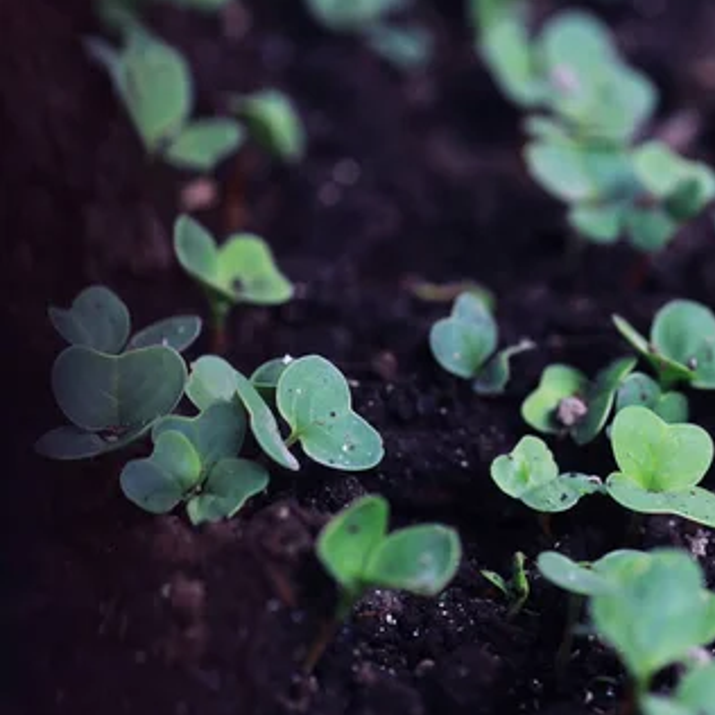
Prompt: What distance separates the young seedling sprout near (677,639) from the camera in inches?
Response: approx. 11.5 inches

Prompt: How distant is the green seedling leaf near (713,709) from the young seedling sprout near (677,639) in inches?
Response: approx. 0.4 inches

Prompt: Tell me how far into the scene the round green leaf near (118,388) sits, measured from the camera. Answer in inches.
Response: approx. 12.9 inches

